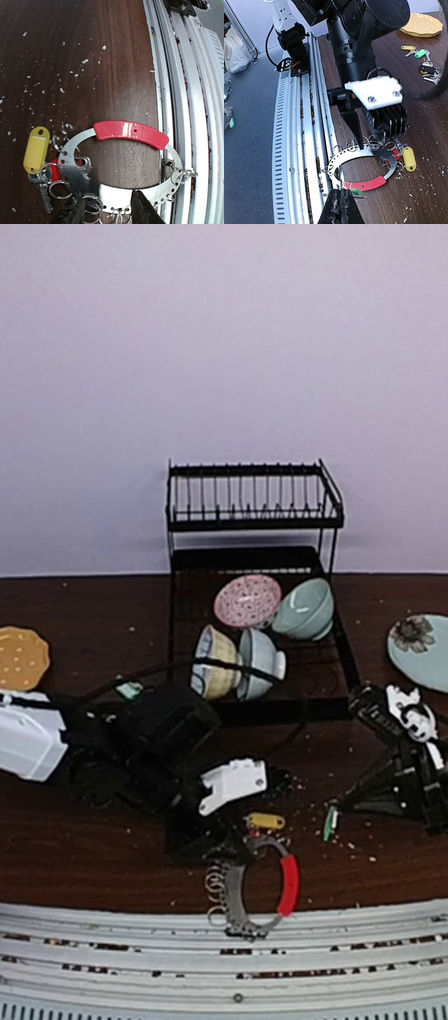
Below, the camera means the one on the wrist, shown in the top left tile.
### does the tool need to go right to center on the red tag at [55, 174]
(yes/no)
no

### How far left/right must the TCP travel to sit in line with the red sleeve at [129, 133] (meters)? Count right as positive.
0.021

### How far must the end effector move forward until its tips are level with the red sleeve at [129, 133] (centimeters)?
7.0

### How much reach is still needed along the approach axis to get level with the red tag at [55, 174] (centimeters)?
3.9

